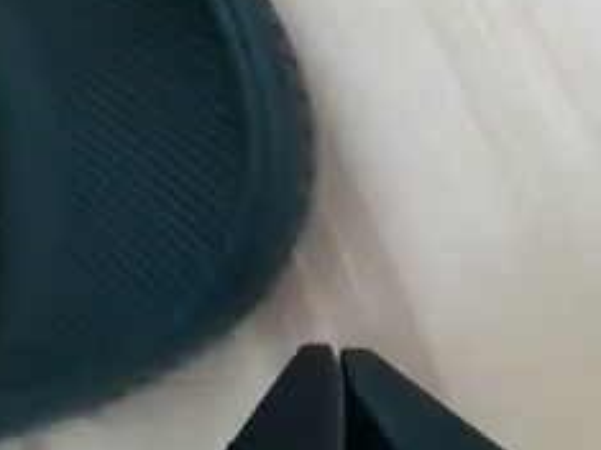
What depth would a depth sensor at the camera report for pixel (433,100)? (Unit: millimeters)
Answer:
135 mm
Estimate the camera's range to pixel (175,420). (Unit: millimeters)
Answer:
135 mm
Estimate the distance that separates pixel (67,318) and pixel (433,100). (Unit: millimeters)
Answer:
70 mm
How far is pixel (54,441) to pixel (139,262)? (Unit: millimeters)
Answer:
34 mm
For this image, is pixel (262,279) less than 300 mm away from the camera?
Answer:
yep
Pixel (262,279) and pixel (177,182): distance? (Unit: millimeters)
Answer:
22 mm
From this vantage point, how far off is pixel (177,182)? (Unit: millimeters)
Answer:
137 mm
